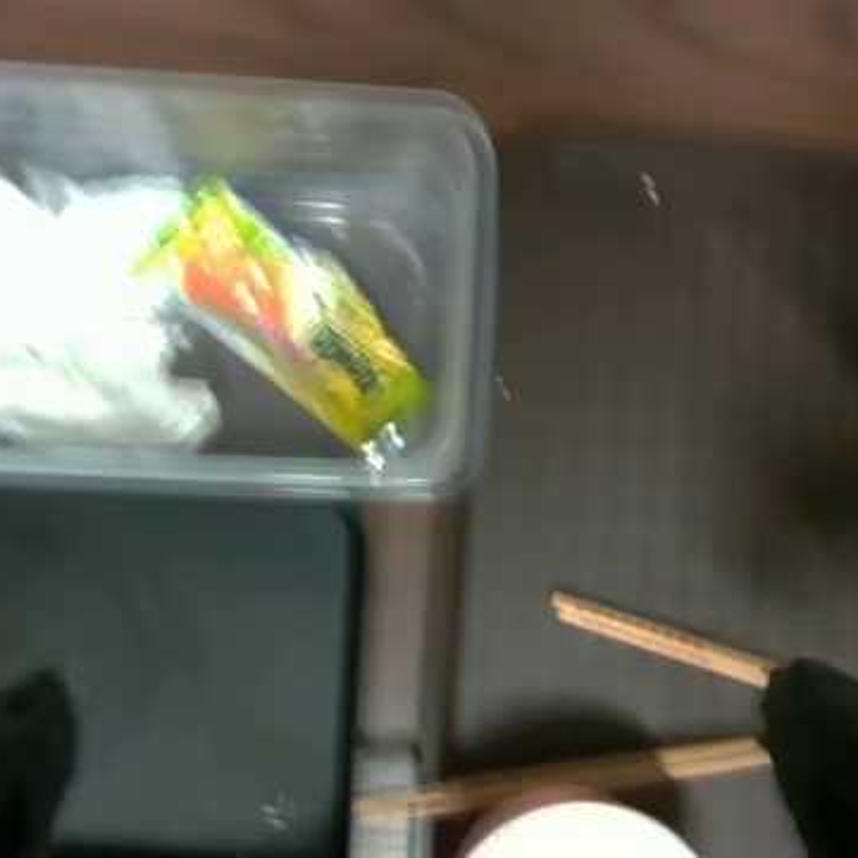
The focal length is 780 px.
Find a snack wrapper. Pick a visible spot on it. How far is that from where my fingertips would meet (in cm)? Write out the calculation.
Where the fingertips would meet: pixel (405, 704), depth ≈ 9.5 cm
Snack wrapper: pixel (272, 294), depth ≈ 33.6 cm
Forward = object depth - fingertip depth = 33.6 - 9.5 = 24.1 cm
Right of the fingertips ≈ -6.0 cm
Down from the fingertips ≈ -9.3 cm
Total distance = sqrt(forward^2 + right^2 + down^2) = sqrt(24.1^2 + (-6.0)^2 + (-9.3)^2) = 26.5 cm
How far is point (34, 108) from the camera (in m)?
0.285
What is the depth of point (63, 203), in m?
0.322
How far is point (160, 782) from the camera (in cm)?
34.4
